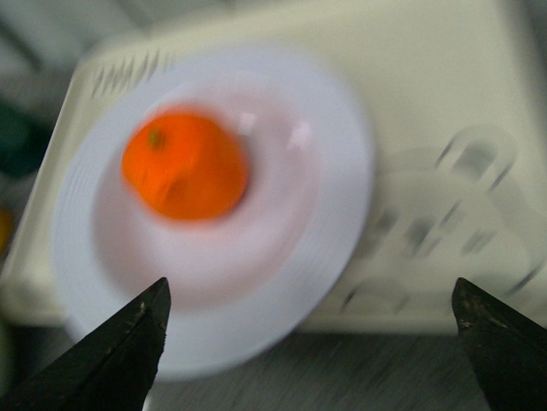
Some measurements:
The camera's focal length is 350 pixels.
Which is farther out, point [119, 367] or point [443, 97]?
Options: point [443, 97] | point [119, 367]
point [443, 97]
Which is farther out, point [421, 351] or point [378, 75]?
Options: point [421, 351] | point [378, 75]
point [378, 75]
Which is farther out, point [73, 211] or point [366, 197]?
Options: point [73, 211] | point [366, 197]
point [73, 211]
